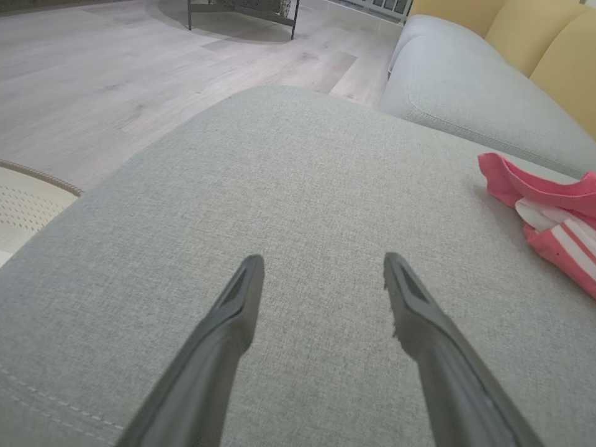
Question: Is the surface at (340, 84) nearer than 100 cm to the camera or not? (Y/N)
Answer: N

